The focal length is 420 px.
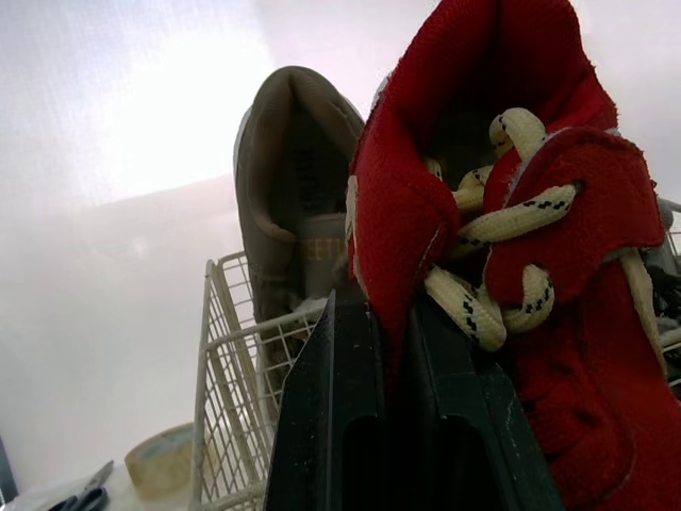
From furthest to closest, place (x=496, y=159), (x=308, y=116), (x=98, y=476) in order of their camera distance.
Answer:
(x=98, y=476) → (x=308, y=116) → (x=496, y=159)

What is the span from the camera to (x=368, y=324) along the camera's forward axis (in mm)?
70

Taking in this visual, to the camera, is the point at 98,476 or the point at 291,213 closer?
the point at 291,213

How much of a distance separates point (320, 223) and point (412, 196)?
6.46 inches

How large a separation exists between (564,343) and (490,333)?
0.061 feet

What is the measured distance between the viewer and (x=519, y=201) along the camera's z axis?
75 millimetres

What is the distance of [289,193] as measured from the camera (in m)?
0.235

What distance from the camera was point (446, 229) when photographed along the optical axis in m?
0.073

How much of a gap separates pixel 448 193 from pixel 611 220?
29 millimetres

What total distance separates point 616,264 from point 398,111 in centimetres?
5.1

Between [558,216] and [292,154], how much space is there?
177 mm

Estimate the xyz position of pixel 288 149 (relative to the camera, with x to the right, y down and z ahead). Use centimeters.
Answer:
(-3.0, -5.7, 22.7)

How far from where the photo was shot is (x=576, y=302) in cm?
7.7

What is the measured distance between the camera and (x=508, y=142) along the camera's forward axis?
3.26 inches

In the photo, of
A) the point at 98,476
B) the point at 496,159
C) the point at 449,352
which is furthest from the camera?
the point at 98,476

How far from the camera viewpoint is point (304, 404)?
6.1cm

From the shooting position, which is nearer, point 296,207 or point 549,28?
point 549,28

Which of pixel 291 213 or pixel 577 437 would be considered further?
pixel 291 213

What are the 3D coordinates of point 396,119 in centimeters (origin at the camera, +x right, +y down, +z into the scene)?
(1.0, -2.7, 8.2)

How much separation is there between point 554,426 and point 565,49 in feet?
0.233

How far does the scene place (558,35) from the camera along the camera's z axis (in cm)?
8.0

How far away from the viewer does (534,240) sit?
0.242 feet

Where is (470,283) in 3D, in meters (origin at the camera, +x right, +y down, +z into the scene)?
(0.024, 0.005, 0.078)
